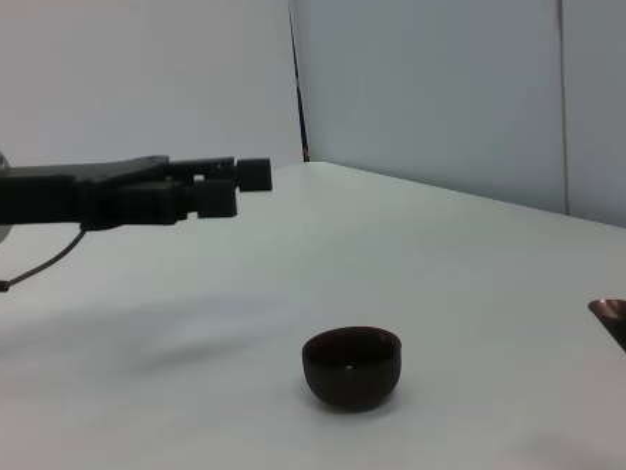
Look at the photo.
Is the point at (483, 283) nearer the camera than the point at (463, 112) is? Answer yes or no.
yes
Is the point at (517, 239) nearer the camera than the point at (101, 154) is? Answer yes or no.
yes
Is the point at (263, 235) nearer the camera than the point at (47, 462) is? Answer yes or no.
no
What's the camera's distance to the point at (51, 105) in centimeters? Number only.
84.2
The point at (483, 283) to the point at (101, 154), how far in centimeters? Number only.
45.9
